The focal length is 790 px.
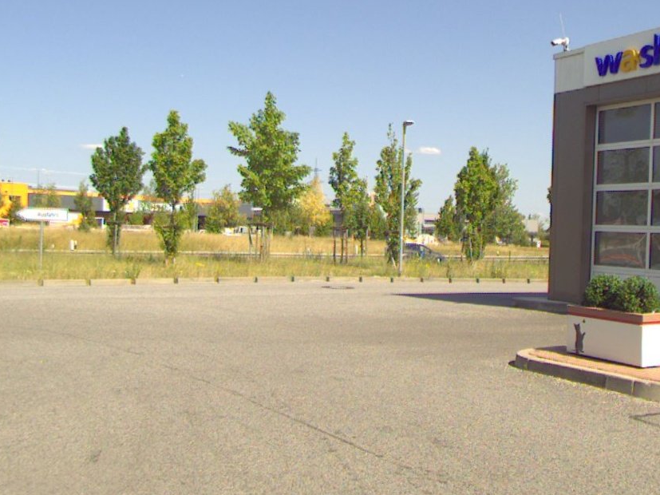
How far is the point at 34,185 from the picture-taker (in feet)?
213

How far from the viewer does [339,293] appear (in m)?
16.2

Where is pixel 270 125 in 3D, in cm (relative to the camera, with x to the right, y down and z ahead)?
(-269, -526, 3508)

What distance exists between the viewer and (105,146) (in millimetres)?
32324

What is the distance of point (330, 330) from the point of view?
10541 mm

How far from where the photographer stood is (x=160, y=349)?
8717 millimetres

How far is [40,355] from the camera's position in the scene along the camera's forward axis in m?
8.13

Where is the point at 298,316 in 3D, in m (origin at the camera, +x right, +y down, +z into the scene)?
(-0.46, 0.98, 11.65)

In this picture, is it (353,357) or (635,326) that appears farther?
(353,357)

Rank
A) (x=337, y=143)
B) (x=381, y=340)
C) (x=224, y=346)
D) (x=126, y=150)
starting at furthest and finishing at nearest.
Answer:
(x=337, y=143)
(x=126, y=150)
(x=381, y=340)
(x=224, y=346)

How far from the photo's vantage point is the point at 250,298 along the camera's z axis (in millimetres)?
14382

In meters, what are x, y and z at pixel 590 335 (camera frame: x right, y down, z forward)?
(2.62, 0.85, 7.98)

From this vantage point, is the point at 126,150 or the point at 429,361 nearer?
the point at 429,361

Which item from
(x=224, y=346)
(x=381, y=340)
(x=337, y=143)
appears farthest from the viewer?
(x=337, y=143)

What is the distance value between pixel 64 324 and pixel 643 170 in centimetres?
932

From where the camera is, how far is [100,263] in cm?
2359

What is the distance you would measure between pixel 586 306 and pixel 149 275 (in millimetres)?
13778

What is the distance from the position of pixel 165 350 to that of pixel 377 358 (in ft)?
7.59

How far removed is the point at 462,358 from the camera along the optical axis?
27.7 ft

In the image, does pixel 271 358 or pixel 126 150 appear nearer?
pixel 271 358

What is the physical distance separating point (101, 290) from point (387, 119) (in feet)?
57.8

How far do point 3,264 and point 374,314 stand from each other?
47.6 feet

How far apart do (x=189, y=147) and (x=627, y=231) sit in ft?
52.5
